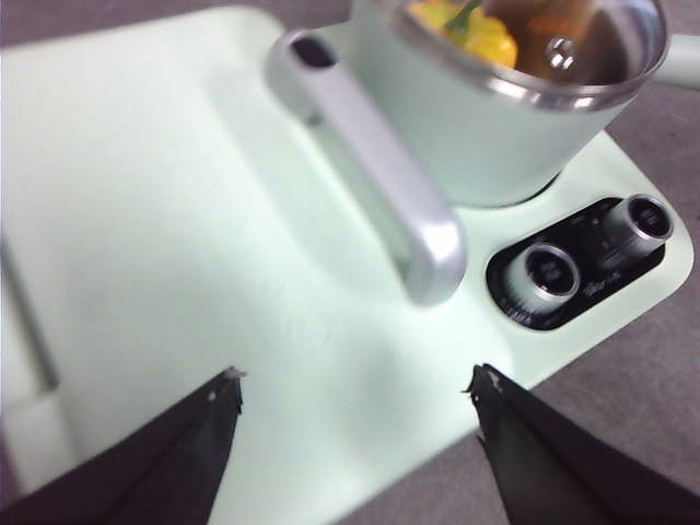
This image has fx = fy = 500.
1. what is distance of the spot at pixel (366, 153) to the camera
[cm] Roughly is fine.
20 cm
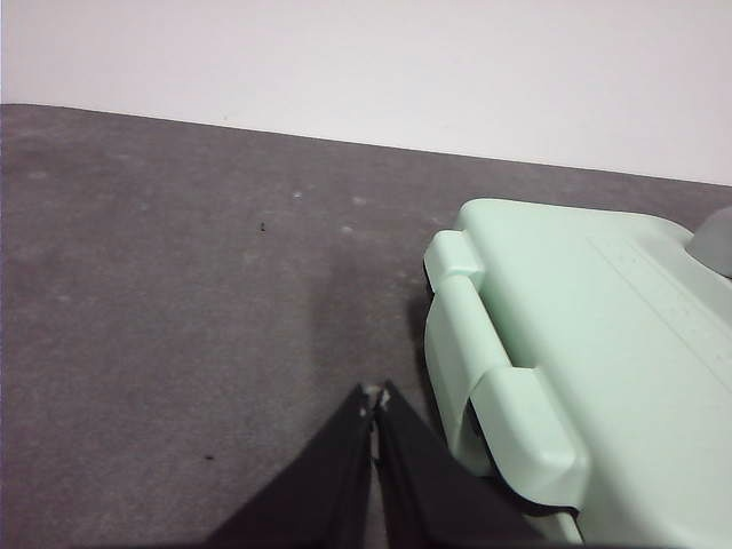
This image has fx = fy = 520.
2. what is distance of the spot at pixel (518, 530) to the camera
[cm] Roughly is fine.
7 cm
